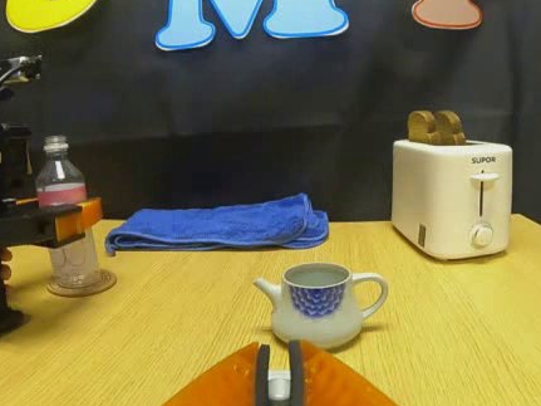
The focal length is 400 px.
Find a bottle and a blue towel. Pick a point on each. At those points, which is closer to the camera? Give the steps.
Bottle: pixel (63, 189), depth ~ 40.5 cm
Blue towel: pixel (280, 223), depth ~ 60.4 cm
Comparison: 40.5 < 60.4
Closer to the camera: bottle
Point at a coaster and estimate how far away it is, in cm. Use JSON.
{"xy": [107, 277], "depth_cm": 46.3}
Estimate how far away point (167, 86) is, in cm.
69.6
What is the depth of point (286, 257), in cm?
54.5
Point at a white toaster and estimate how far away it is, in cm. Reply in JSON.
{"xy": [453, 179], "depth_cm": 45.3}
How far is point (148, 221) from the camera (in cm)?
63.8
